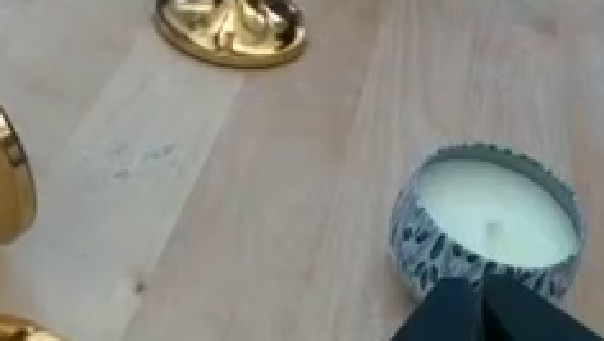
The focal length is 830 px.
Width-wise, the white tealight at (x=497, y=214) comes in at 56 mm.
